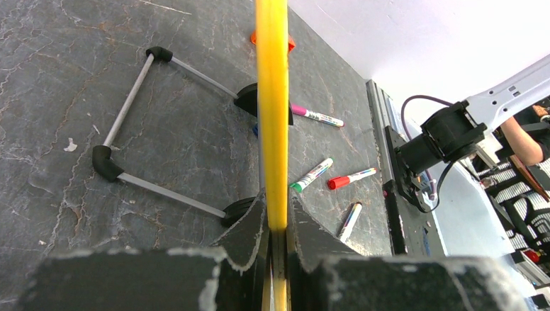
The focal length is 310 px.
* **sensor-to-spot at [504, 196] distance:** 359.8 centimetres
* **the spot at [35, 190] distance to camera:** 17.3 centimetres
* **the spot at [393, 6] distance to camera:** 68.9 centimetres
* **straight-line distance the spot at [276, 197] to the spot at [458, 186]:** 88.1 centimetres
